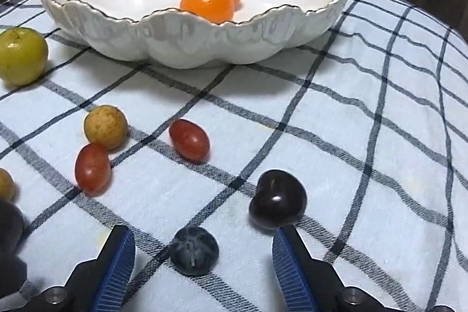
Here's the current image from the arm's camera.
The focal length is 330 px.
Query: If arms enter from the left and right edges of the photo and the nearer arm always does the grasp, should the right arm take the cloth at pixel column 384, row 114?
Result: yes
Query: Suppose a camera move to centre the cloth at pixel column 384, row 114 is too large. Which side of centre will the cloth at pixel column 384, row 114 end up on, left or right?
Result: left
